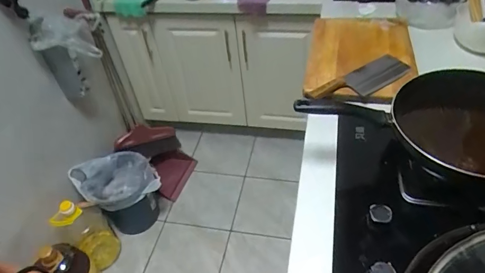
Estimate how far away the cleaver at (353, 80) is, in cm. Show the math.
Edges: (308, 98), (396, 57)
Real size ≈ 24.7 cm
Apparent size = √((396 - 308)² + (98 - 57)²) = 97 px
Focal length ≈ 370 px
Depth = focal length × real size / apparent size = 370 × 24.7 / 97 = 94.2 cm
